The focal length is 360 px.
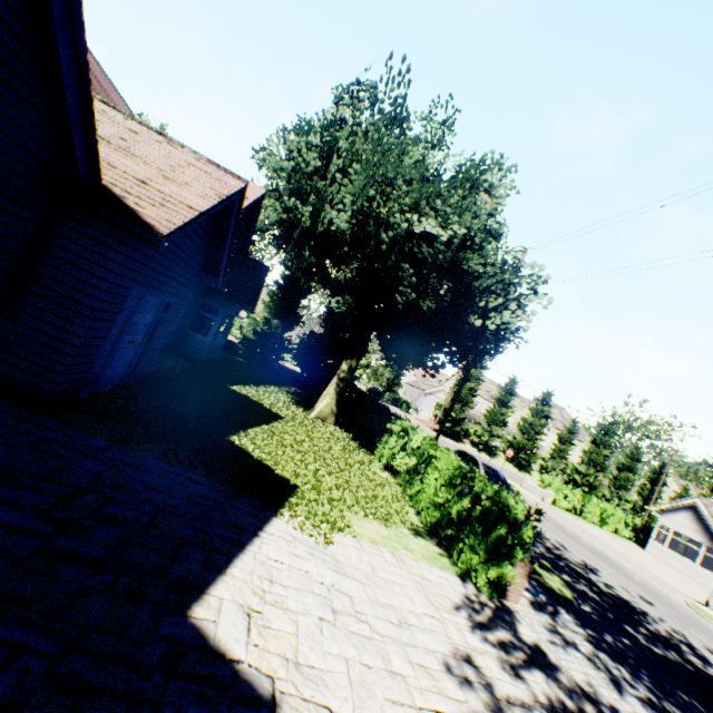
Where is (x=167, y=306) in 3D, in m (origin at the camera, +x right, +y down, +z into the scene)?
(-4.75, -1.25, 8.98)

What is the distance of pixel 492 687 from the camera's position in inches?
166

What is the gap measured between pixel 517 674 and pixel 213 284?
1043cm

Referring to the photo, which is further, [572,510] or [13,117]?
[572,510]

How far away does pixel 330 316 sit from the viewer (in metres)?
22.9

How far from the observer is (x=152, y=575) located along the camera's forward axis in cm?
346

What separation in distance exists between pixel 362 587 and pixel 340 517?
182cm

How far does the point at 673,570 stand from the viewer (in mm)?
23672

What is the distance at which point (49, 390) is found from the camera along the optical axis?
5.71m

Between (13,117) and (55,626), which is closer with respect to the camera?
(55,626)

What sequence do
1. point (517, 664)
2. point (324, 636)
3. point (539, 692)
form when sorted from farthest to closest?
1. point (517, 664)
2. point (539, 692)
3. point (324, 636)

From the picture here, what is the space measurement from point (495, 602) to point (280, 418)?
818 centimetres

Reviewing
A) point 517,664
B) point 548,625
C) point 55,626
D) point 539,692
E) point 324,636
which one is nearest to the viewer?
point 55,626

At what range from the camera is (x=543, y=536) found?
14.2 metres

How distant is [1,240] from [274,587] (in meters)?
5.89

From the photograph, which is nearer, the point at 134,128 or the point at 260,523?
the point at 260,523

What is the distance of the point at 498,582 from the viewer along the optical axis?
655 cm

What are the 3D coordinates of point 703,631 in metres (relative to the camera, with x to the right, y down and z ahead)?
(11.43, 9.05, 11.74)

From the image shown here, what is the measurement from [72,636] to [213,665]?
106 centimetres

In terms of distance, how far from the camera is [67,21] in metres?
3.94

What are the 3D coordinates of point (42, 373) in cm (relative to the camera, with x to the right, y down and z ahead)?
(-500, 28, 568)

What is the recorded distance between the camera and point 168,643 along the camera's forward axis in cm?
289

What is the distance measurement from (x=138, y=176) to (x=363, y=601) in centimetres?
751
